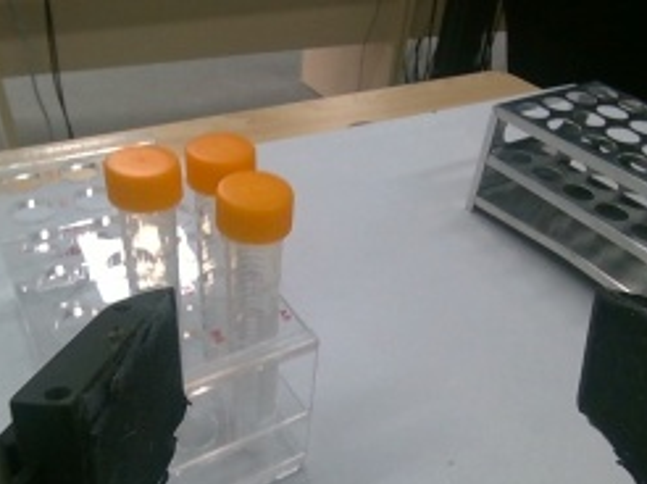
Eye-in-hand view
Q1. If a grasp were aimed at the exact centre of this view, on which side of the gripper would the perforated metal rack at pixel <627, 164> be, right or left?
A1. Right

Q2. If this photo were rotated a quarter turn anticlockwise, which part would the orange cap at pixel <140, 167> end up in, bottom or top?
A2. Bottom

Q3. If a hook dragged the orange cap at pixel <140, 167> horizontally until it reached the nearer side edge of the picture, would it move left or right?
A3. Left

